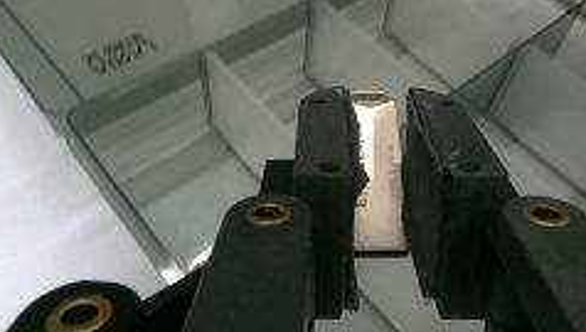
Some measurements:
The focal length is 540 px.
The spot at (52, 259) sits 18.5 cm from the camera.
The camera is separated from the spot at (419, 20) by 22.5 cm.
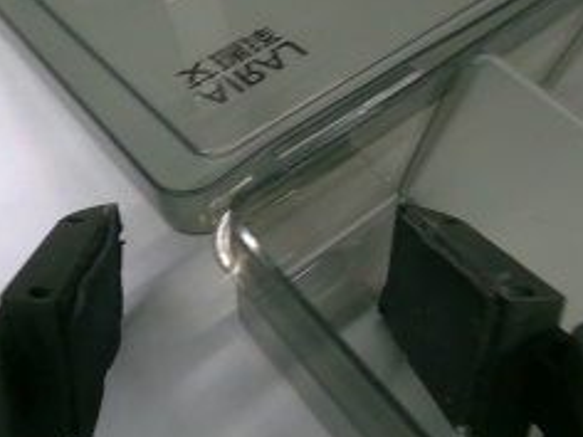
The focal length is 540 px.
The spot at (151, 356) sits 10.4 cm from the camera.
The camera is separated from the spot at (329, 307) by 11.1 cm.
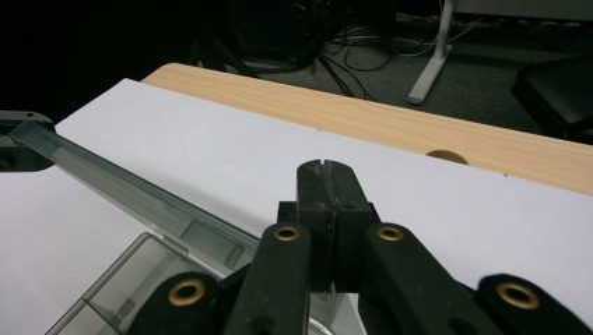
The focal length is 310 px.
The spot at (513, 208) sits 26.5 cm from the camera.
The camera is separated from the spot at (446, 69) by 152.5 cm.
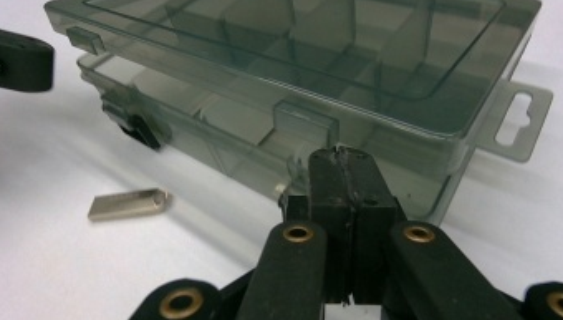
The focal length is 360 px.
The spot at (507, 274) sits 12.7 cm from the camera.
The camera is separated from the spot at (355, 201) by 7.5 cm.
